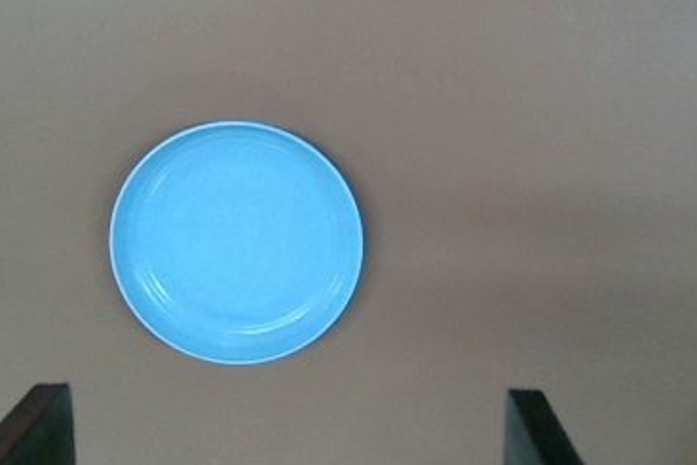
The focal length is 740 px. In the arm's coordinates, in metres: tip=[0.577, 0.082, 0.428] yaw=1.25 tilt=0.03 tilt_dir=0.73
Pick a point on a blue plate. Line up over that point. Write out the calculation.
Blue plate: pixel (236, 241)
Spot straight below the gripper: (313, 145)
Gap right in the picture: about -0.065 m
Gap up in the picture: about -0.078 m
Picture right, in the arm's axes = (cos(yaw), sin(yaw)) = (cos(1.25), sin(1.25)) = (0.315, 0.949)
Picture up, in the arm's axes = (-sin(yaw), cos(yaw)) = (-0.949, 0.315)
Move = gap right * picture right + gap up * picture up = -0.065 * (0.315, 0.949) + (-0.078) * (-0.949, 0.315) = (0.054, -0.086) m
New position = tip + move = (0.577, 0.082) + (0.054, -0.086) = (0.631, -0.004) m
Distance to move = sqrt(0.054^2 + (-0.086)^2) = 0.102 m
Lined up already (within 0.02 m)? 0.102 >= 0.02, so no
